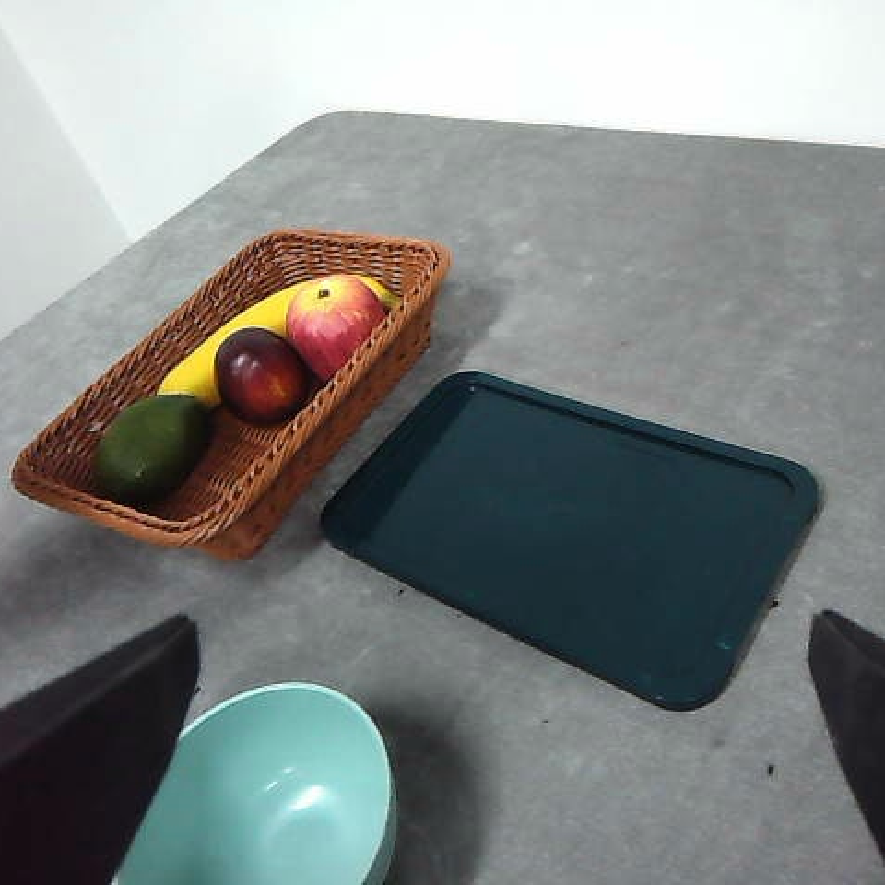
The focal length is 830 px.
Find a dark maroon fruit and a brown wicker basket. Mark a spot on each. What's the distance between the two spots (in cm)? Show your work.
Dark maroon fruit: at (262, 375), depth ≈ 56.9 cm
Brown wicker basket: at (382, 259), depth ≈ 65.5 cm
Offset across the image ≈ 12.0 cm
Depth offset = 65.5 - 56.9 = 8.6 cm
Total distance = √(offset across the image² + depth offset²) = √(12.0² + 8.6²) = 14.8 cm
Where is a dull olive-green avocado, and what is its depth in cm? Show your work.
Pixel: (150, 445)
Edges: (112, 422), (189, 473)
Apparent size = √((189 - 112)² + (473 - 422)²) = 92 px
True size ≈ 6.0 cm
Depth = focal length × true size / apparent size = 830 × 6.0 / 92 = 54.1 cm
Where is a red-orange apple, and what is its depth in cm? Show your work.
Pixel: (336, 327)
Edges: (299, 352), (362, 285)
Apparent size = √((362 - 299)² + (352 - 285)²) = 92 px
True size ≈ 6.6 cm
Depth = focal length × true size / apparent size = 830 × 6.6 / 92 = 59.5 cm
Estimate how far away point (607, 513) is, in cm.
48.5
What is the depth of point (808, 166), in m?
0.709
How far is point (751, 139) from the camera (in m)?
0.764
